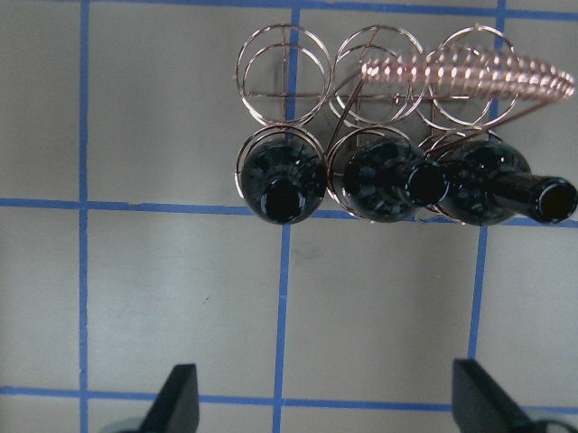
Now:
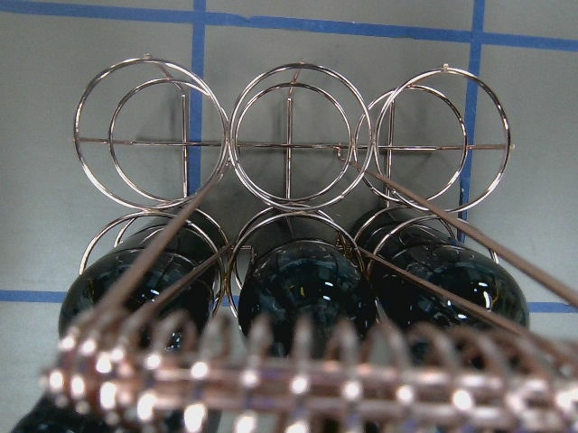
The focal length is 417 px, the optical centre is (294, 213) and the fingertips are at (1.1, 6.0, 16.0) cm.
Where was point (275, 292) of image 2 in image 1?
[368, 162]
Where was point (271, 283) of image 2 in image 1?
[364, 160]
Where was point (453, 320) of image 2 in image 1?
[482, 177]
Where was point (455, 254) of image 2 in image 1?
[485, 141]
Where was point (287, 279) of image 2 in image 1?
[375, 155]
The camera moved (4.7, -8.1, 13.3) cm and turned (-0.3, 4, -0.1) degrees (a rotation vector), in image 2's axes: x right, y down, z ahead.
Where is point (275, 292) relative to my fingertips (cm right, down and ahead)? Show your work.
In image 1: (368, 162)
Lens distortion: small
Without the rotation = (368, 162) rotated by (0.3, -4, 0.1) degrees = (338, 160)
Disparity in y = 160 - 292 = -132 px
Pixels from centre = 160 - 213 = -53 px
Depth = (focal length · move down - pixels from centre · move ahead) / disparity = (417 · (-8.1) - (-53) · 13.3) / (-132) = (-3377.7 - (-704.9)) / (-132) = -2672.8 / (-132) = 20.2 cm
Right of the camera = (x - centre x) · depth / focal length = (275 - 294) · 20.2 / 417 = -0.9 cm
Down from the camera = (y - centre y) · depth / focal length = (292 - 213) · 20.2 / 417 = 3.8 cm
Offset = (right, down, depth) - fingertips = (-0.9, 3.8, 20.2) - (1.1, 6.0, 16.0) = (-2.0, -2.2, 4.2) cm
Is that point where the fingertips would close? no
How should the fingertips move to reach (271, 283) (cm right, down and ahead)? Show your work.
In image 1: (364, 160)
Lens distortion: small
Without the rotation = (364, 160) rotated by (0.3, -4, 0.1) degrees = (334, 158)
Disparity in y = 158 - 283 = -125 px
Pixels from centre = 158 - 213 = -55 px
Depth = (focal length · move down - pixels from centre · move ahead) / disparity = (417 · (-8.1) - (-55) · 13.3) / (-125) = (-3377.7 - (-731.5)) / (-125) = -2646.2 / (-125) = 21.2 cm
Right of the camera = (x - centre x) · depth / focal length = (271 - 294) · 21.2 / 417 = -1.2 cm
Down from the camera = (y - centre y) · depth / focal length = (283 - 213) · 21.2 / 417 = 3.6 cm
Offset = (right, down, depth) - fingertips = (-1.2, 3.6, 21.2) - (1.1, 6.0, 16.0) = (-2.3, -2.4, 5.2) cm
Is that point where the fingertips would close? no
